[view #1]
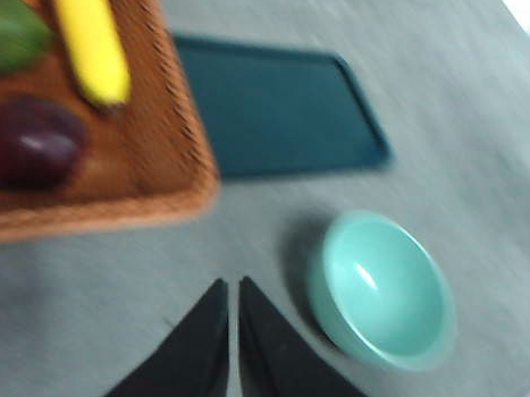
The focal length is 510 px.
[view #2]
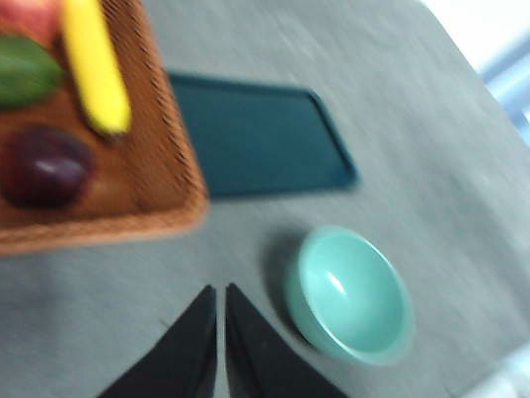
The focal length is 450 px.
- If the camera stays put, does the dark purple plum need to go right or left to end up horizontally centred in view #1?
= right
